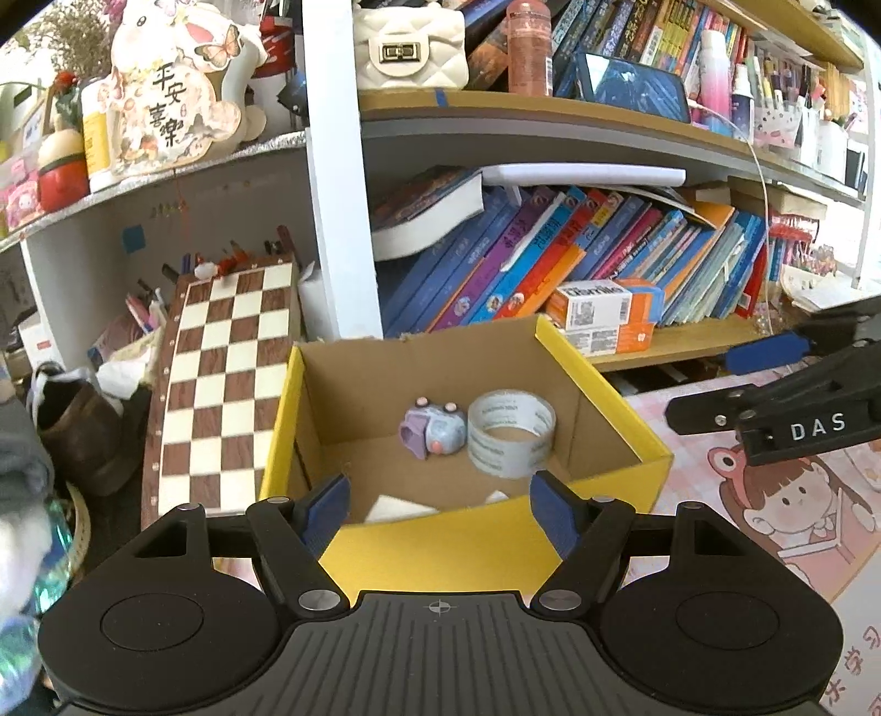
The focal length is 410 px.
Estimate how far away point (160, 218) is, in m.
0.511
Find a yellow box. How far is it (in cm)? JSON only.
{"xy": [347, 396], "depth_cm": 38.9}
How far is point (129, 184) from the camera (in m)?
0.293
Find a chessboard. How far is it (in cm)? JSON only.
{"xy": [227, 341], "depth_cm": 35.2}
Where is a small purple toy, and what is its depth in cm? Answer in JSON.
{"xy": [429, 428], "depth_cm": 37.9}
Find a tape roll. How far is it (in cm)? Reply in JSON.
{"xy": [500, 408], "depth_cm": 41.8}
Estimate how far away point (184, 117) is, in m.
0.232
